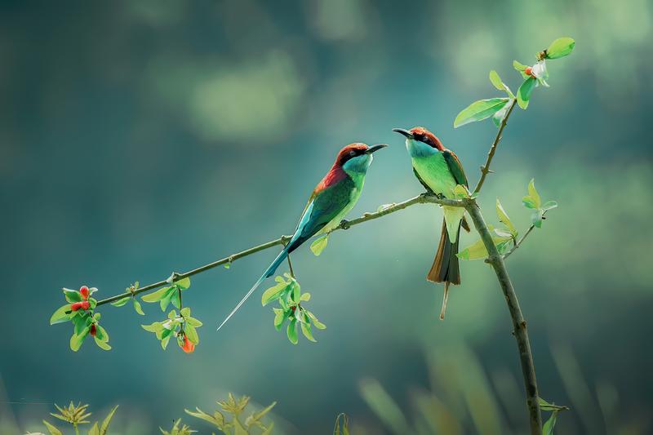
Which one is physically bigger: the branch @ <286, 239>, or the green leaf @ <480, 110>? the branch
How far back from the lens is the branch @ <286, 239>? roughly 109.6 cm
distance camera the bee-eater bird @ <443, 185> roughly 113.6 cm
For the log: distance between the branch @ <286, 239> and the green leaf @ <480, 110>? roughly 26.5 cm
